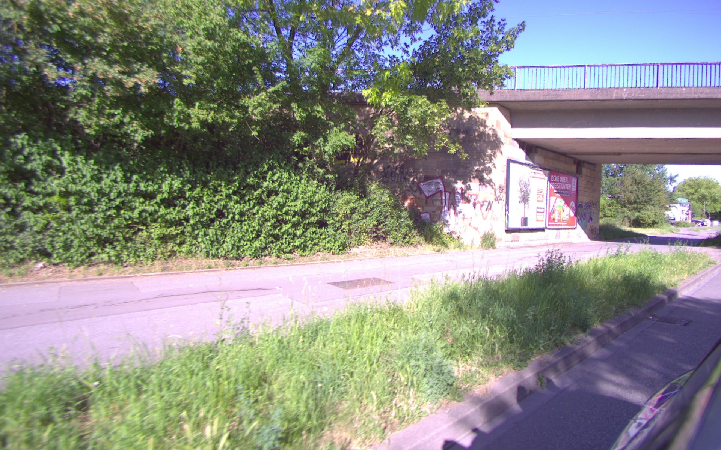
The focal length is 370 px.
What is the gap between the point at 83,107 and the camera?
6.10m

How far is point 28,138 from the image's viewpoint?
256 inches

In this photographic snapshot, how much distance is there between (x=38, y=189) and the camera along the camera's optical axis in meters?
6.45

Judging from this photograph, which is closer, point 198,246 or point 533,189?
point 198,246

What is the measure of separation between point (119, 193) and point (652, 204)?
194ft

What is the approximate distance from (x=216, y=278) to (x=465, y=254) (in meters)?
8.12

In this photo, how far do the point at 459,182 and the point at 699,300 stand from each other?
834cm

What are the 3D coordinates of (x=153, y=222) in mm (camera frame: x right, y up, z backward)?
(-4234, -27, -7807)

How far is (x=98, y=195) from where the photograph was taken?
6.89 metres

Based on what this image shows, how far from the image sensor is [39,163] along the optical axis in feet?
21.1

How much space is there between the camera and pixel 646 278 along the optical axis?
768 centimetres

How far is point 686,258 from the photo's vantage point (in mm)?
9606

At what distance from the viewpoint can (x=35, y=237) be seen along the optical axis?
21.6 ft

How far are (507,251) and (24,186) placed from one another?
44.2ft

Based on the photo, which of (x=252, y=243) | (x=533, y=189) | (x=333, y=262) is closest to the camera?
(x=252, y=243)

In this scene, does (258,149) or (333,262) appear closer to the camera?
(333,262)

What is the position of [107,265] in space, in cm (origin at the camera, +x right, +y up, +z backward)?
(-465, -81, -699)

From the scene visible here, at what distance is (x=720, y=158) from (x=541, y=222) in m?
11.5

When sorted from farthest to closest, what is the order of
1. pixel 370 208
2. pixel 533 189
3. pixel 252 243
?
pixel 533 189 > pixel 370 208 > pixel 252 243

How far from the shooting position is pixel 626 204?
51.1 m

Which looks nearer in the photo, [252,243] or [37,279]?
[37,279]

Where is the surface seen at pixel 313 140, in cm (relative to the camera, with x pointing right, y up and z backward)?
(-108, 196, -950)

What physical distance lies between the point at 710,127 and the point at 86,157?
20164mm
